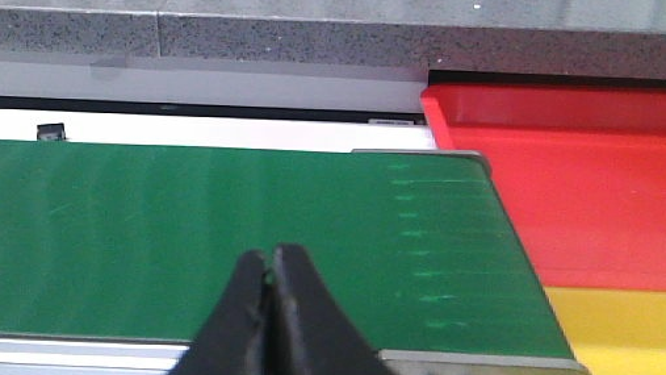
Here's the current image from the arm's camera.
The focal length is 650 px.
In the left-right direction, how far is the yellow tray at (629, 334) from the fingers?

right by 181 mm

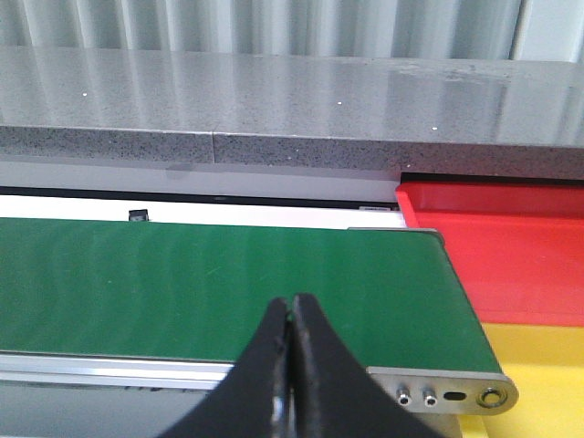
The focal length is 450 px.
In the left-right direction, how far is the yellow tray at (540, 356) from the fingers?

right by 181 mm

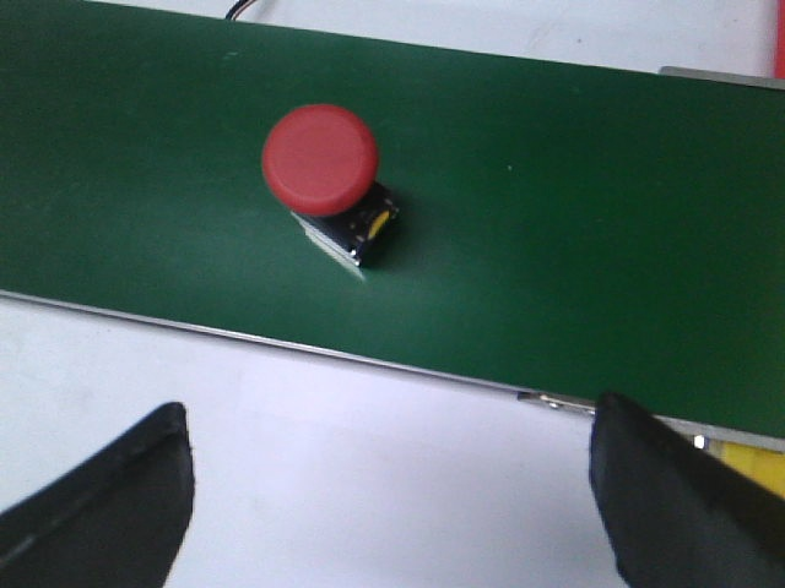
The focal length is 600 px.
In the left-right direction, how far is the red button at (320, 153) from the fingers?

left by 26 mm

